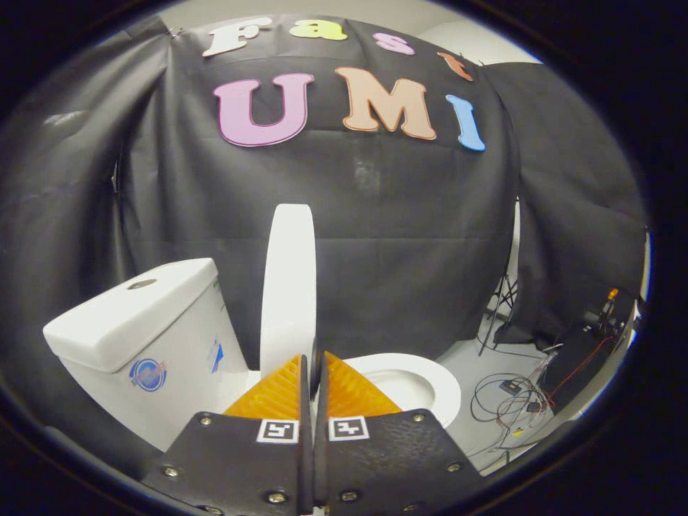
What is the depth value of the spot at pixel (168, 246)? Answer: That's 58.6 cm.
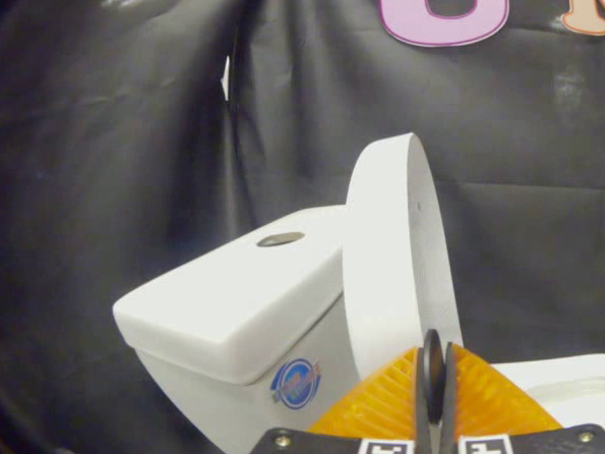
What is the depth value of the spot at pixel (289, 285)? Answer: That's 21.3 cm.
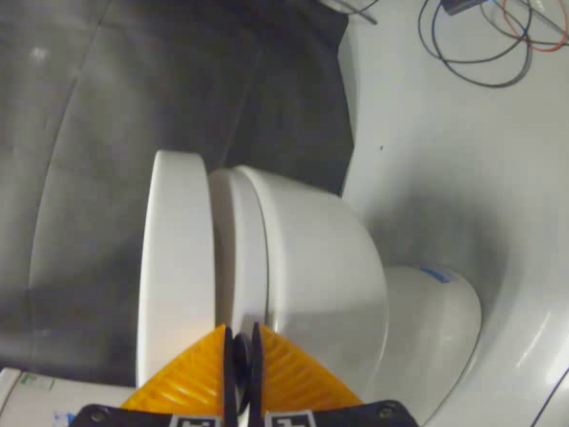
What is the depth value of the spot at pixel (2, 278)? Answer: That's 52.4 cm.
